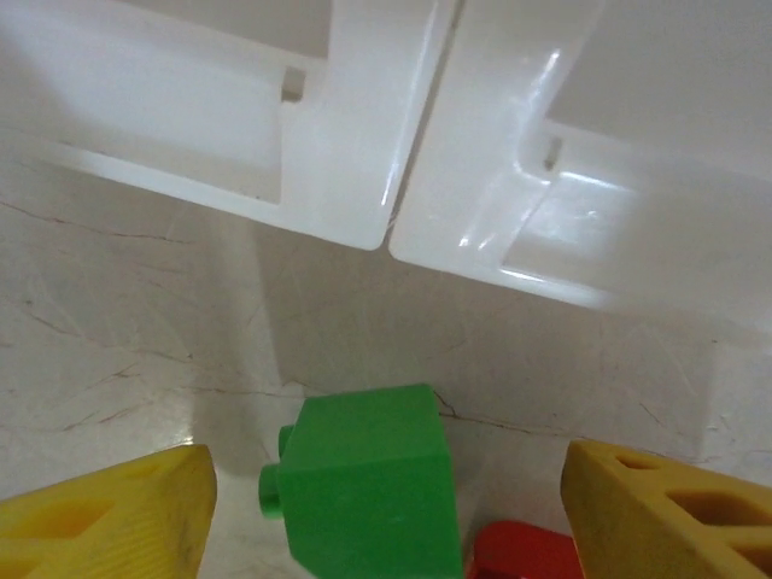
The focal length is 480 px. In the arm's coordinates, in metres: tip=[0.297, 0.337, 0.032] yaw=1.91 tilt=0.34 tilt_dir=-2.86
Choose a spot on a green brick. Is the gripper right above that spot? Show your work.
Green brick: at (368, 484)
Where the gripper would land: (387, 469)
Gap right in the picture ≈ -0.003 m
Gap up in the picture ≈ 0.005 m (measured parallel to the ground, though from here the point appears below the landing spot)
Picture right, in the arm's axes = (cos(yaw), sin(yaw)) = (cos(1.91), sin(1.91)) = (-0.333, 0.943)
Picture up, in the arm's axes = (-sin(yaw), cos(yaw)) = (-0.943, -0.333)
Move = gap right × picture right + gap up × picture up = -0.003 × (-0.333, 0.943) + 0.005 × (-0.943, -0.333) = (-0.004, -0.004) m
New position = tip + move = (0.297, 0.337) + (-0.004, -0.004) = (0.293, 0.333) m
Distance to move = √((-0.004)² + (-0.004)²) = 0.006 m
Lined up (within 0.02 m)? 0.006 < 0.02, so yes
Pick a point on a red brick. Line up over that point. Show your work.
Red brick: at (525, 559)
Where the gripper would land: (387, 469)
Gap right in the picture ≈ 0.029 m
Gap up in the picture ≈ -0.022 m
Picture right, in the arm's axes = (cos(yaw), sin(yaw)) = (cos(1.91), sin(1.91)) = (-0.333, 0.943)
Picture up, in the arm's axes = (-sin(yaw), cos(yaw)) = (-0.943, -0.333)
Move = gap right × picture right + gap up × picture up = 0.029 × (-0.333, 0.943) + (-0.022) × (-0.943, -0.333) = (0.011, 0.035) m
New position = tip + move = (0.297, 0.337) + (0.011, 0.035) = (0.308, 0.372) m
Distance to move = √(0.011² + 0.035²) = 0.037 m
Lined up before the move (within 0.02 m)? 0.037 ≥ 0.02, so no
